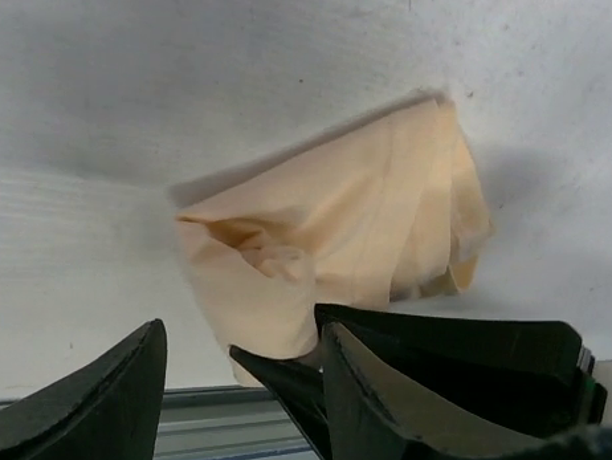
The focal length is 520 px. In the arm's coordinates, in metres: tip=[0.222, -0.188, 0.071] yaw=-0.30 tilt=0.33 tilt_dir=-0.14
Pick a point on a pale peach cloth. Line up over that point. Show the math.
Pale peach cloth: at (374, 218)
Where the gripper would land: (214, 246)
Error right in the picture ~ 0.065 m
Error up in the picture ~ -0.012 m, after correcting for the viewing angle (in raw pixels, the point is above the landing spot)
Picture right, in the arm's axes = (cos(yaw), sin(yaw)) = (cos(-0.30), sin(-0.30)) = (0.955, -0.296)
Picture up, in the arm's axes = (-sin(yaw), cos(yaw)) = (0.296, 0.955)
Move = error right * picture right + error up * picture up = 0.065 * (0.955, -0.296) + (-0.012) * (0.296, 0.955) = (0.059, -0.031) m
Target = tip + move = (0.222, -0.188) + (0.059, -0.031) = (0.281, -0.219) m
Distance to move = sqrt(0.059**2 + (-0.031)**2) = 0.067 m
Already lined up (within 0.02 m)? 0.067 >= 0.02, so no
